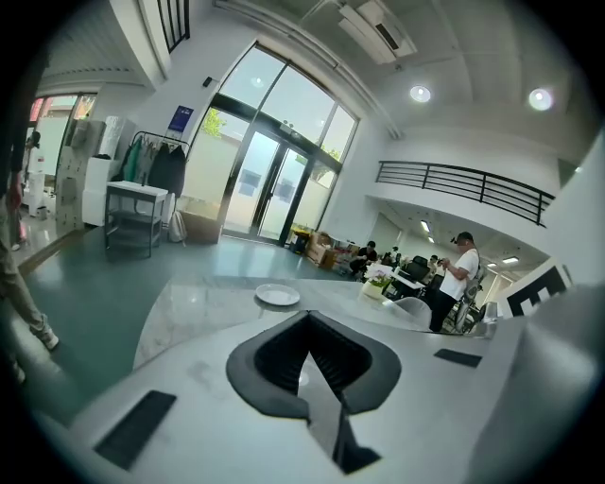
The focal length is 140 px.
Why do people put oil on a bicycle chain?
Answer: Oil reduces friction and wear and helps keep the chain from rusting.
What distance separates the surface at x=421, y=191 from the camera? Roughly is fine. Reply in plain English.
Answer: It's about 3.0 meters away.
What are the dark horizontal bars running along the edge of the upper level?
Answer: A black railing
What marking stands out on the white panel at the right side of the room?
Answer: It has bold black block shapes that look like part of a large letter or logo.
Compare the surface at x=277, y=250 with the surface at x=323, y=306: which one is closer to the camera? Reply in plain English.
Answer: That would be the surface at x=323, y=306.
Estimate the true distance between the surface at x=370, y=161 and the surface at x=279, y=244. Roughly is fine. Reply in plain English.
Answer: Approximately 3.7 meters.
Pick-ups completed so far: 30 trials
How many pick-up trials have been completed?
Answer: 30 trials
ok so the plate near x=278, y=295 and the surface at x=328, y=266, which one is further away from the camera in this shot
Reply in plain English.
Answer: The surface at x=328, y=266 is further.
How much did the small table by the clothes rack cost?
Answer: The photo can't tell me that
